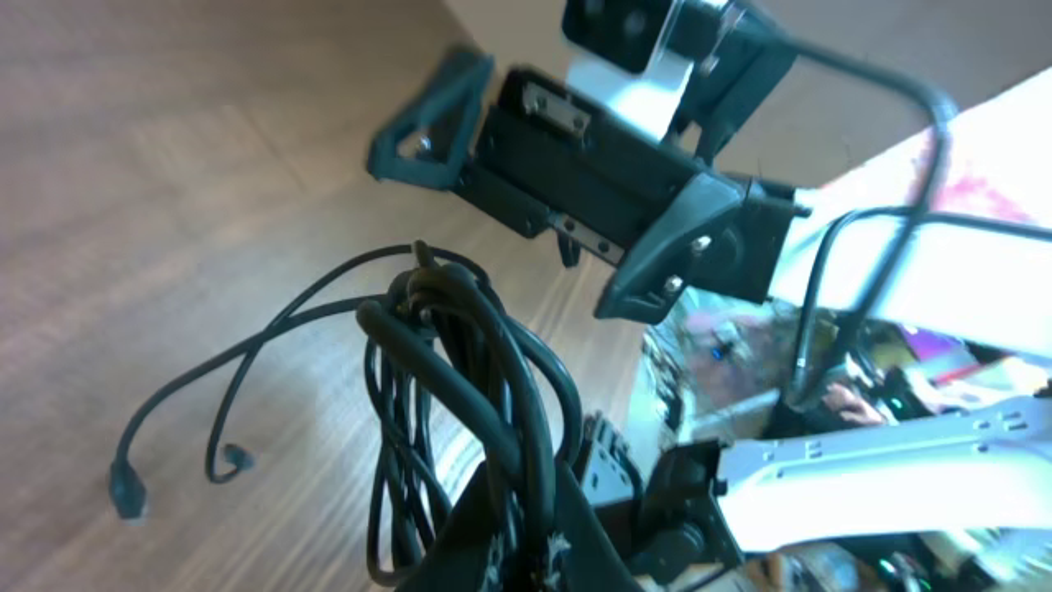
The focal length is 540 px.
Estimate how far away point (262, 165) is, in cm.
41.6
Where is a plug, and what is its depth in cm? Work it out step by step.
Pixel: (125, 484)
Edge pixels: (127, 461), (127, 518)
Size in the image = 518 − 461 = 57 px
Actual size ≈ 2.8 cm
Depth = focal length × actual size / size in the image = 540 × 2.8 / 57 = 26.5 cm
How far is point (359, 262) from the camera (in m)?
0.446
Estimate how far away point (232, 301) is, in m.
0.352
